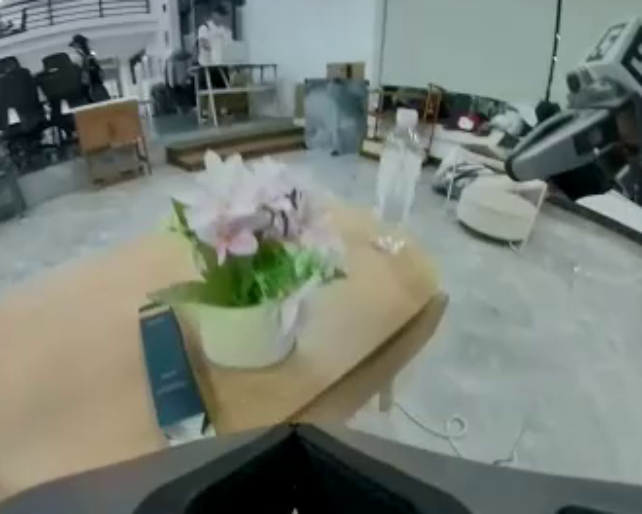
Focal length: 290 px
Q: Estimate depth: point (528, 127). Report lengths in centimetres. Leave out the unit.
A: 219.6
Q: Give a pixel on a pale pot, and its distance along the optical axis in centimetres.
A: (249, 326), 25.3 centimetres
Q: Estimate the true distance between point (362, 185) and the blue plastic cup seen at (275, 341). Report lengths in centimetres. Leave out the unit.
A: Can't see any blue plastic cup
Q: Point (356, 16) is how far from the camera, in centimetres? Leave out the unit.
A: 288.1
